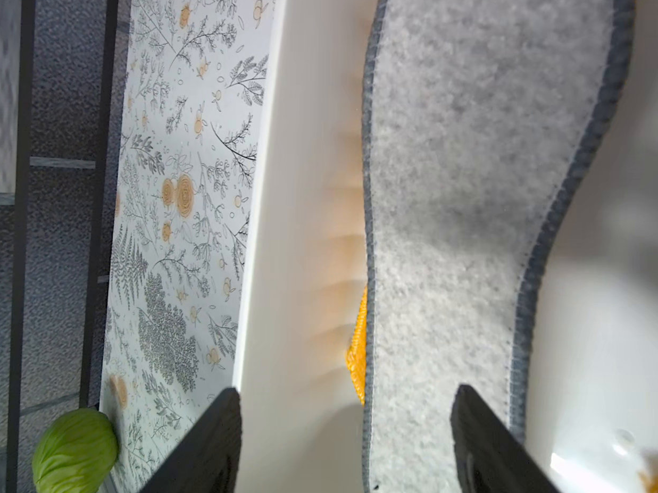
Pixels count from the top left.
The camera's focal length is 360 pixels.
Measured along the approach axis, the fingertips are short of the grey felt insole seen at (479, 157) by 5 cm.
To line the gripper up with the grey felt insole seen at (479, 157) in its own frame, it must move 5 cm up.
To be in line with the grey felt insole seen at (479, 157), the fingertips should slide 4 cm right.
